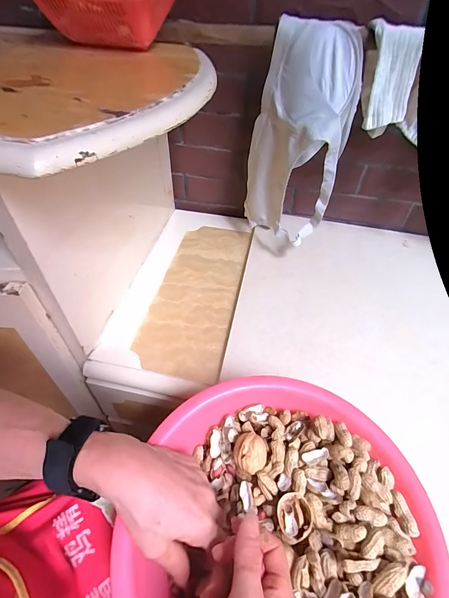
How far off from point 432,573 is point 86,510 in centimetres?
31.2

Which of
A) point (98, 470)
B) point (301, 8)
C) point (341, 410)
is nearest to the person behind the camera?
point (98, 470)

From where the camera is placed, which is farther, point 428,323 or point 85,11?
point 428,323

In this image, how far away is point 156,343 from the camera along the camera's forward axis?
1.646ft

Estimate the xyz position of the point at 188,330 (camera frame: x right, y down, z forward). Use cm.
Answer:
(-5.8, 5.1, 52.1)

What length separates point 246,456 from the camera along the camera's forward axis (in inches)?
12.48

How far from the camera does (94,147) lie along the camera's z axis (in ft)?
0.84

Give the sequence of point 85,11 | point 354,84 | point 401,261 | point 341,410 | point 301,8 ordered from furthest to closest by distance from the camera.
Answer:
1. point 401,261
2. point 301,8
3. point 354,84
4. point 85,11
5. point 341,410

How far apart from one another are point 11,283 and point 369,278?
572 millimetres

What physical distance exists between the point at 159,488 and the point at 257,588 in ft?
0.31

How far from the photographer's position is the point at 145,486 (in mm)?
251

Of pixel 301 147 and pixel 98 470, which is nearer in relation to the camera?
pixel 98 470

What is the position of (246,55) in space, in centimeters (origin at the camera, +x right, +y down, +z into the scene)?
(3.6, -39.6, 52.1)

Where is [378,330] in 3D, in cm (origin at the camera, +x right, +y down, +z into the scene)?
(24.9, 5.2, 51.7)

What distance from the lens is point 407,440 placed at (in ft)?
1.34

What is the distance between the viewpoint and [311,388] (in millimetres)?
352

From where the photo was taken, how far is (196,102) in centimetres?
35.7

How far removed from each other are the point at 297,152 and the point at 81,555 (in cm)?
57.0

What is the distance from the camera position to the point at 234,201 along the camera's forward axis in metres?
0.72

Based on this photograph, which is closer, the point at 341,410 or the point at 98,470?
the point at 98,470

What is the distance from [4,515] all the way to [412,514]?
376mm

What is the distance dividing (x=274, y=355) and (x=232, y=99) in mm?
507

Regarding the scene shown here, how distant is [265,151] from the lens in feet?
1.91
